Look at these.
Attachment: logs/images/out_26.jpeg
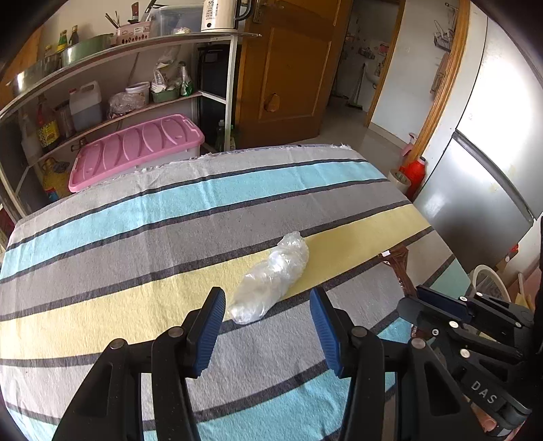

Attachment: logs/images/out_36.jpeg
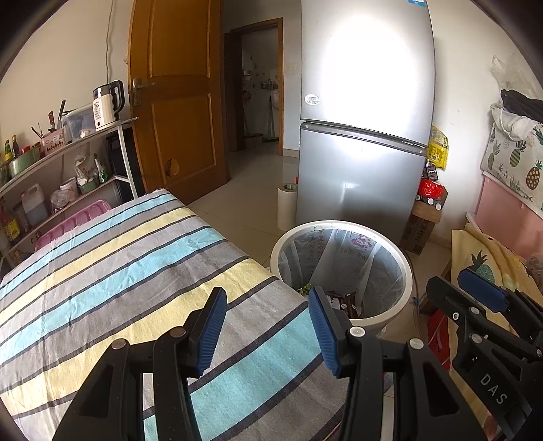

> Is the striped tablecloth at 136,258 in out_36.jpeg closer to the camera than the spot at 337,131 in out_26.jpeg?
yep
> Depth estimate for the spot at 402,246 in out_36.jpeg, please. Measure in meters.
about 1.043 meters
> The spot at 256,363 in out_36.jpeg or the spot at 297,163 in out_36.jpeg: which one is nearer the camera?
the spot at 256,363 in out_36.jpeg
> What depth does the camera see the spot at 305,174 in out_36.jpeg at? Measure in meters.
about 0.807 meters
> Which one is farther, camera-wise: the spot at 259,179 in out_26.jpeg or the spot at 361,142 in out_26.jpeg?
the spot at 361,142 in out_26.jpeg
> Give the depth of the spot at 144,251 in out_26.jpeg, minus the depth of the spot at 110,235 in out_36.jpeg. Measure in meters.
-0.168 meters
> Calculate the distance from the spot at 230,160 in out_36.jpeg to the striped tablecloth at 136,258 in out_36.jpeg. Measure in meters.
about 2.396 meters
